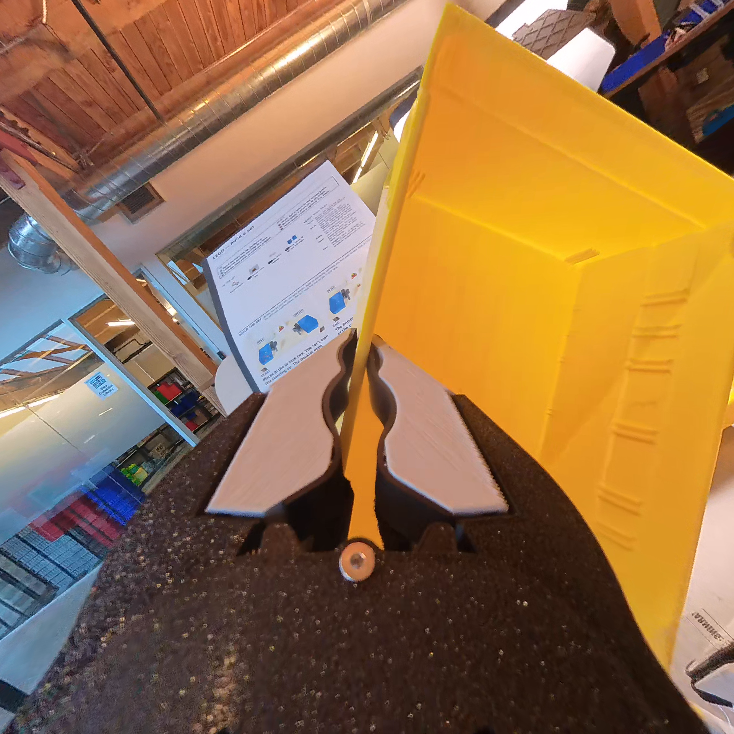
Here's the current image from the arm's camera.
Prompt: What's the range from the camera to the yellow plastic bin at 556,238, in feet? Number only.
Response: 0.8

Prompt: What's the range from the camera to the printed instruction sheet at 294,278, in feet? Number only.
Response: 1.6

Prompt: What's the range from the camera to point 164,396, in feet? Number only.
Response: 14.2

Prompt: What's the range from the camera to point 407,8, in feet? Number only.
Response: 10.8

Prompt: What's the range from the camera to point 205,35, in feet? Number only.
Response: 9.2

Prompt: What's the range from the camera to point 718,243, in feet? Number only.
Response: 0.6

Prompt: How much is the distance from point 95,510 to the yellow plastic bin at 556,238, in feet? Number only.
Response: 17.9

